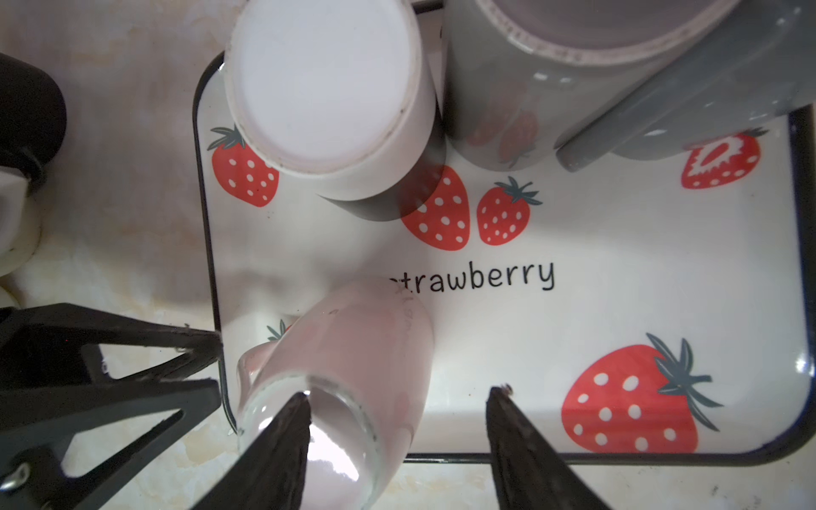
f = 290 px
In the wrist camera, up or down from the end effector centerline, how far is the grey glazed mug at (545,60), in cm? Leave out the unit. Count up as positive.
Answer: 9.3
Please report the left/right offset of the grey glazed mug at (545,60) from the gripper. Report lengths in cm. Leave out the unit. Positive means right.
Answer: 3.9
Along the approach vector, what's the offset from the TCP to the grey glazed mug at (545,60), in cm? Leave out the unit.
Answer: 2.2
what's the side-to-side gap from the fingers to the strawberry tray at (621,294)
Report lengths in cm. Leave out the unit. Positive means right.
Answer: 13.9
